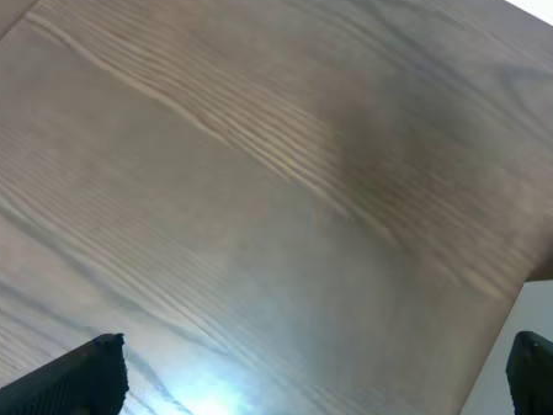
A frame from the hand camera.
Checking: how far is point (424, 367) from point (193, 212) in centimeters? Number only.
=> 28.5
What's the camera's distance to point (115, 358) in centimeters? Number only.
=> 9.5
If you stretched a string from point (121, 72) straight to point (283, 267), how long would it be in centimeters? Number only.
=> 29.0
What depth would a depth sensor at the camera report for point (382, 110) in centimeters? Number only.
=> 45.3
